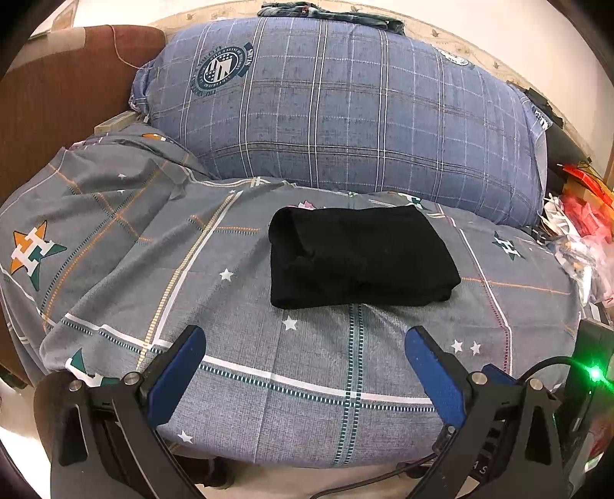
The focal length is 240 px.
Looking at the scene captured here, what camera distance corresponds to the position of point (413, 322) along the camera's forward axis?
249mm

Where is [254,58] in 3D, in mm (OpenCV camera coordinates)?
(-121, -469, 401)

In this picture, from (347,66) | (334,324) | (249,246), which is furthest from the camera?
(347,66)

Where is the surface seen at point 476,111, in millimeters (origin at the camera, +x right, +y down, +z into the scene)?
(459, -390, 416)

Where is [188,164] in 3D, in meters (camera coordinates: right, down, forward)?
(-0.273, -0.217, 0.472)

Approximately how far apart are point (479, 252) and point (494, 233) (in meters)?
0.143

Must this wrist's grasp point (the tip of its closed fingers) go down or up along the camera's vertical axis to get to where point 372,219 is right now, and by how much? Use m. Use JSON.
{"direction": "up", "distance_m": 0.083}

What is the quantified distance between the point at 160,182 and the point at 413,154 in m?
0.561

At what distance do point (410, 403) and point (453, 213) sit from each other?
453mm

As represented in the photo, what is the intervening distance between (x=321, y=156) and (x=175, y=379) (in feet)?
1.685

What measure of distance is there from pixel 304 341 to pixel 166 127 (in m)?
0.591

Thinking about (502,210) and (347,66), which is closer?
(347,66)

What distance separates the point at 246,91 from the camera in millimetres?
434

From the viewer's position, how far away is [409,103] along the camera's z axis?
43.4cm

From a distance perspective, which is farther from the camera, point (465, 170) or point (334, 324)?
point (465, 170)

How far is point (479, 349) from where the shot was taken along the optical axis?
222mm

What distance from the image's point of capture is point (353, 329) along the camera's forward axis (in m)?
0.242

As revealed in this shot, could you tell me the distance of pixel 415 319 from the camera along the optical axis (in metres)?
0.251

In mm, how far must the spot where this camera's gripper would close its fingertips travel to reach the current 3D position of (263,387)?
116

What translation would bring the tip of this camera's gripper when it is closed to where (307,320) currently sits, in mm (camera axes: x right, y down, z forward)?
(2, 33, 116)

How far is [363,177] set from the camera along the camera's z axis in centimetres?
52.0

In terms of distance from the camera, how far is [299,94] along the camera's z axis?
0.439 metres

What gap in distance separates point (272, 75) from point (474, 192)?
0.589 meters

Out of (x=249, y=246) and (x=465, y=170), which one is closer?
(x=249, y=246)

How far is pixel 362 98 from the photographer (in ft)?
1.439

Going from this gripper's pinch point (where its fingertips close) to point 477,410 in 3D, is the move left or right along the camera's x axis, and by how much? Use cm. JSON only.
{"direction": "right", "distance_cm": 5.3}

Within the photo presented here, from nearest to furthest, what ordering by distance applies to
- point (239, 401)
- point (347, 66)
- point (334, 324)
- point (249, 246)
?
point (239, 401) < point (334, 324) < point (249, 246) < point (347, 66)
